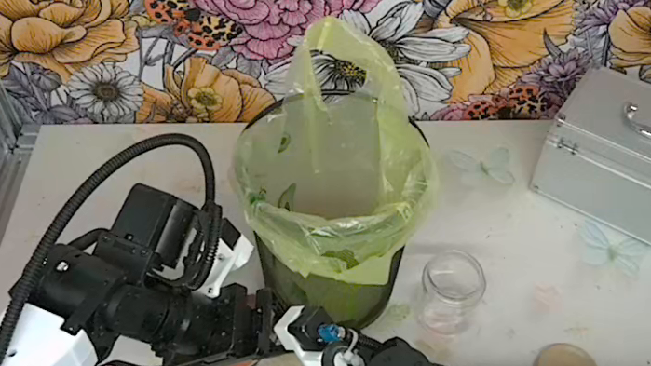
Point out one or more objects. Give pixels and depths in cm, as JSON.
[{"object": "yellow-green plastic bin bag", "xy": [336, 174], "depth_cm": 98.7}]
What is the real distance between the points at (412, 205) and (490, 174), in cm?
43.9
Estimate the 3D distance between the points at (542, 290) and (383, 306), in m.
0.237
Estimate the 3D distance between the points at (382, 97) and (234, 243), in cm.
29.0
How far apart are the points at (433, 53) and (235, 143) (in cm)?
45.4
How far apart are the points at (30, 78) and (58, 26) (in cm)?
13.6
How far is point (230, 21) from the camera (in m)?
1.110
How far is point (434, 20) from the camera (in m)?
1.111
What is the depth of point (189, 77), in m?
1.202
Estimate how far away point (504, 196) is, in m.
1.144
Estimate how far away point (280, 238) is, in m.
0.774
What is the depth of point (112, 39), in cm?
114.1
